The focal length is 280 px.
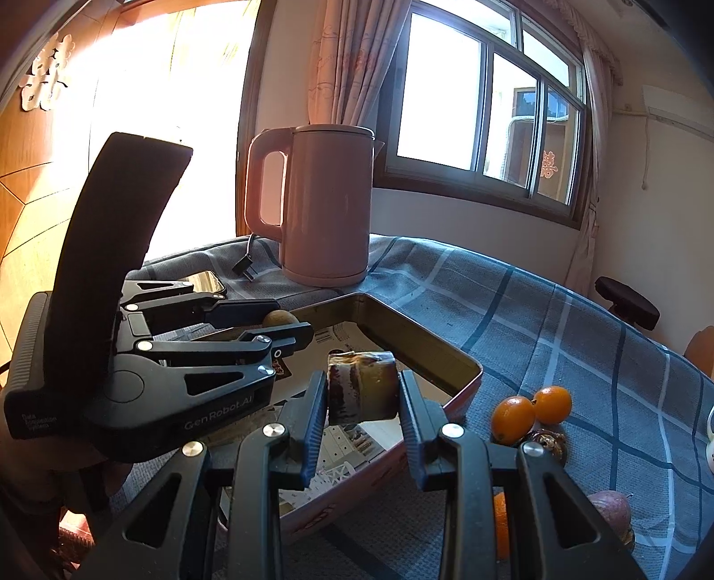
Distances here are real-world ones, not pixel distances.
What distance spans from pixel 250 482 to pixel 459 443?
0.193 ft

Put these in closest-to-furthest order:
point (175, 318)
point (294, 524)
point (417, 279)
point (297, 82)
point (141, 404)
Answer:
point (141, 404) → point (294, 524) → point (175, 318) → point (417, 279) → point (297, 82)

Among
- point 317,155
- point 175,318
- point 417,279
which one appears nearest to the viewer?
point 175,318

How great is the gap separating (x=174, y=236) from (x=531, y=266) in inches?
82.83

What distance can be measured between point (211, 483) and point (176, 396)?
3.2 cm

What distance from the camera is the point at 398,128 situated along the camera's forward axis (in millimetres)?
1010

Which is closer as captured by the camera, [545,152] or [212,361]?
[212,361]

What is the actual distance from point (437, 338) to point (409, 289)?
0.571ft

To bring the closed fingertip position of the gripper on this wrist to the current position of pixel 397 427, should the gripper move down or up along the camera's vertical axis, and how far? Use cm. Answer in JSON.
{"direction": "down", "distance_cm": 5.3}

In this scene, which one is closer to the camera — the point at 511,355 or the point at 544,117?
the point at 511,355

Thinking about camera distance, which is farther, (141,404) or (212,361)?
(212,361)

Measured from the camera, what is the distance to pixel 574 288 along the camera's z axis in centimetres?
177.2

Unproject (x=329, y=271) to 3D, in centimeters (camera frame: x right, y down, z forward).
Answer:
(-4.3, -5.0, 38.3)

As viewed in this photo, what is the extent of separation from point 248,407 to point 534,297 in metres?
0.380

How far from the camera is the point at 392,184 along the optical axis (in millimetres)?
1091

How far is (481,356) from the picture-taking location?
272mm

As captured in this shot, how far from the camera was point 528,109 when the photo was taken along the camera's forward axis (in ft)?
3.796

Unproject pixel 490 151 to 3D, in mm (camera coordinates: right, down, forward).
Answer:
(739, -883, 1247)

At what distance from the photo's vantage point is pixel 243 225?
999mm

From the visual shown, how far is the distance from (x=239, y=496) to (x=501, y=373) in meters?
0.267

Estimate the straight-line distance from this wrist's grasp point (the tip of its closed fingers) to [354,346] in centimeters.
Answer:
14.0

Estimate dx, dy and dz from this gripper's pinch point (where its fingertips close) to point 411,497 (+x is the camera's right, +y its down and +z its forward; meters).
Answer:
(0.031, 0.083, 0.011)

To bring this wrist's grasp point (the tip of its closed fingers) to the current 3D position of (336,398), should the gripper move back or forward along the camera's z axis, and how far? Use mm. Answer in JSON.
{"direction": "back", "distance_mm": 22}

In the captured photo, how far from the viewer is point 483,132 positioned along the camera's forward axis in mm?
1135

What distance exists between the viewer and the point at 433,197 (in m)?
1.179

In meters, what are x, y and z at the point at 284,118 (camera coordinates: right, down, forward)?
(-0.288, -0.717, 0.830)

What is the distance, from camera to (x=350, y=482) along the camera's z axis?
0.354ft
